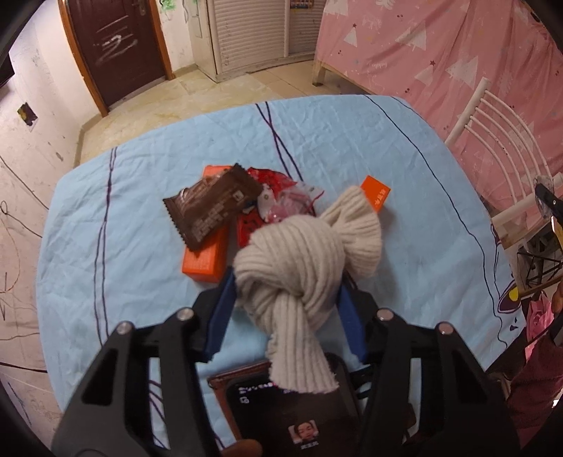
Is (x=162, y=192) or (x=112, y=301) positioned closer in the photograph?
(x=112, y=301)

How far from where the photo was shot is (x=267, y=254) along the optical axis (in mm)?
106

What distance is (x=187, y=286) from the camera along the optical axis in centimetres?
14.6

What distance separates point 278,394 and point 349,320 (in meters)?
0.068

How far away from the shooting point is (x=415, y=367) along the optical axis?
0.386 ft

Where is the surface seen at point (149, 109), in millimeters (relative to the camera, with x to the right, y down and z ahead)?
(-1200, -995, 1455)

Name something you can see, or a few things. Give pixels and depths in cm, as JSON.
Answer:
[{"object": "orange box", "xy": [208, 253], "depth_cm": 13.5}, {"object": "brown wrapper", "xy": [211, 207], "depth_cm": 13.6}, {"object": "knotted sock", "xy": [303, 267], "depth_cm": 10.4}, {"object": "blue cloth", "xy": [141, 225], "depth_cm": 16.7}]

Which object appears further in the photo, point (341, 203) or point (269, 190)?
point (269, 190)

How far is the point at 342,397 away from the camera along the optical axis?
97 millimetres

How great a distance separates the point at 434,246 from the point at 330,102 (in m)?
0.219

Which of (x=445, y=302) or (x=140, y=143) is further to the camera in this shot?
(x=140, y=143)

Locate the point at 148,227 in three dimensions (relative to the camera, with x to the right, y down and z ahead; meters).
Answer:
(-0.122, 0.005, 0.167)

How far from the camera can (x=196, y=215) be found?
13.6 centimetres

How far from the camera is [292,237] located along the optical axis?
4.29 inches

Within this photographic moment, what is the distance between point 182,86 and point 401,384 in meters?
2.304

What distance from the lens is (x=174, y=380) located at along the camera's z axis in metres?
0.043

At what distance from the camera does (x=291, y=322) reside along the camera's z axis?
0.317ft

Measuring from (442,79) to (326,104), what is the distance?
118.6 centimetres
